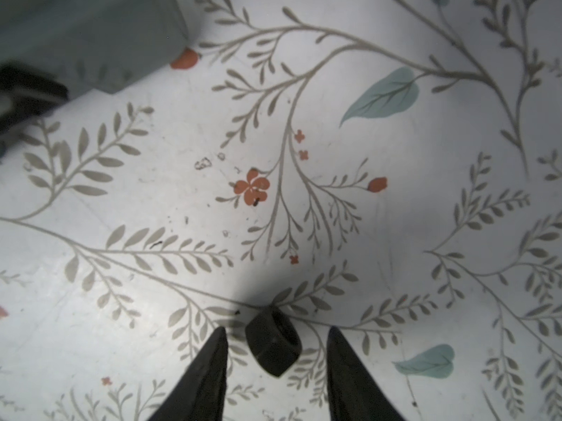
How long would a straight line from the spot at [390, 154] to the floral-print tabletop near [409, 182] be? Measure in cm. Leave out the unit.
1.4
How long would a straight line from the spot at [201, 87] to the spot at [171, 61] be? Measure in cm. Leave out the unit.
1.2
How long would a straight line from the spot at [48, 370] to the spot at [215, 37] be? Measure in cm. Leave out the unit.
13.9
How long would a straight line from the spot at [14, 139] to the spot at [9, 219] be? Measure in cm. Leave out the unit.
2.7
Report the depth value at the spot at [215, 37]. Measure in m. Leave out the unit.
0.080
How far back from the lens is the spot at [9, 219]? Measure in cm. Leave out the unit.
8.4
